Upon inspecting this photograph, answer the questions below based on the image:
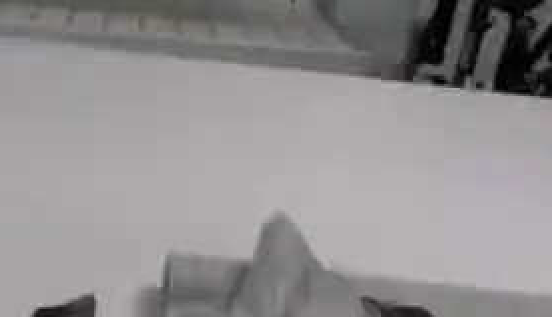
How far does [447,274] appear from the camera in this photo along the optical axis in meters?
0.352

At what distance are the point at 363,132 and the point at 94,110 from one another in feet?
0.698

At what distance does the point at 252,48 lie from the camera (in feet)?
3.382

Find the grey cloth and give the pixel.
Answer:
(258,306)

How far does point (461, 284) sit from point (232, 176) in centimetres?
15.1

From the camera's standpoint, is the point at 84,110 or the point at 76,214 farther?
the point at 84,110

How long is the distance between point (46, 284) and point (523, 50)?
3.292 ft

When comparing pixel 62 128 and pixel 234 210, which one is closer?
pixel 234 210

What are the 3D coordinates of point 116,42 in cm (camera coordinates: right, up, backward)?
(-24.5, 17.6, -98.2)

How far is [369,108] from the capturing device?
23.54 inches

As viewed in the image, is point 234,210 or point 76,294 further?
point 234,210

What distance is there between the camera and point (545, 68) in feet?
4.183

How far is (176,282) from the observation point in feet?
0.904

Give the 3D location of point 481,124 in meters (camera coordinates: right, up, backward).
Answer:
(0.179, 0.030, -0.610)

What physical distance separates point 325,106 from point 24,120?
10.21 inches

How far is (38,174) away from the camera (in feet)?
1.238

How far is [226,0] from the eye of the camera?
1.301 m

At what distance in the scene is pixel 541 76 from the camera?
1.271 m
